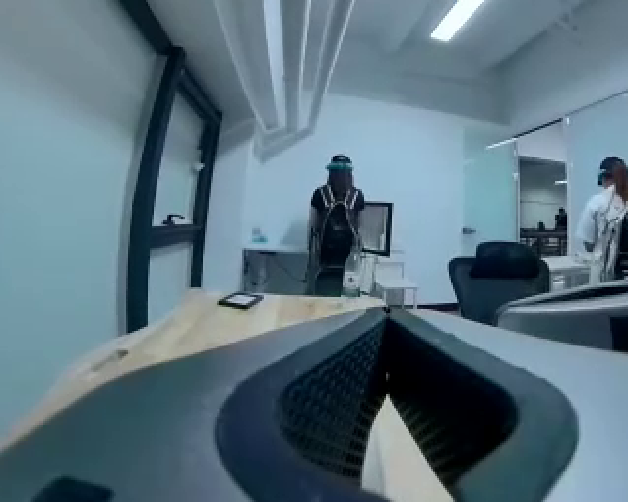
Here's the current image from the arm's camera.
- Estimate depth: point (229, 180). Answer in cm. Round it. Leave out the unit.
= 224
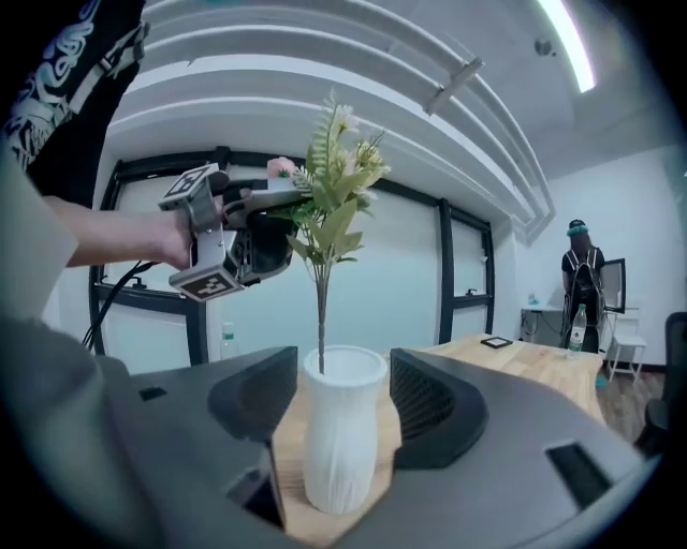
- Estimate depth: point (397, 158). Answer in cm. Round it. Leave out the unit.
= 84
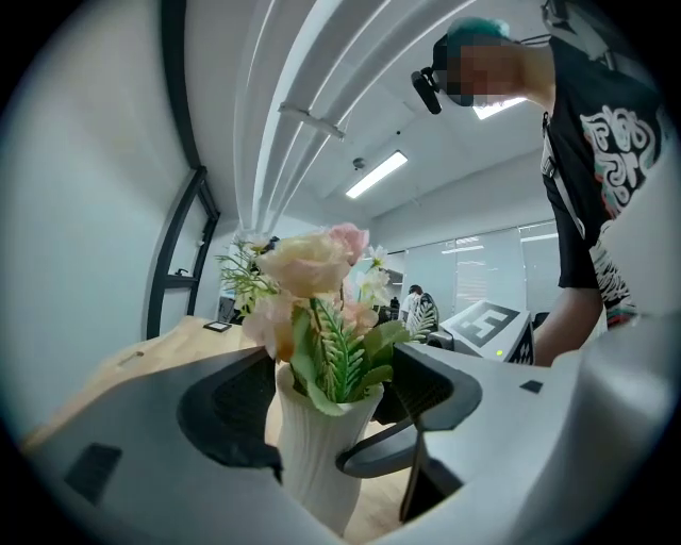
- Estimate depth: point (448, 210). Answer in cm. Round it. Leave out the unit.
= 279
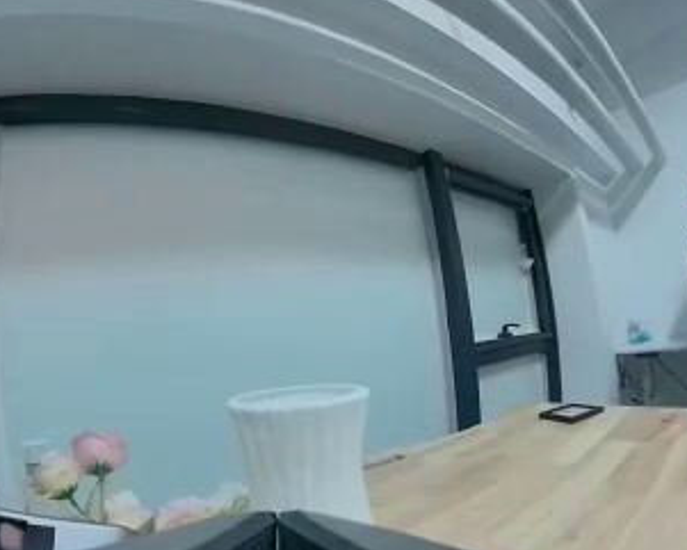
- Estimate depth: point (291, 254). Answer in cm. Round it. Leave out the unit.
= 113
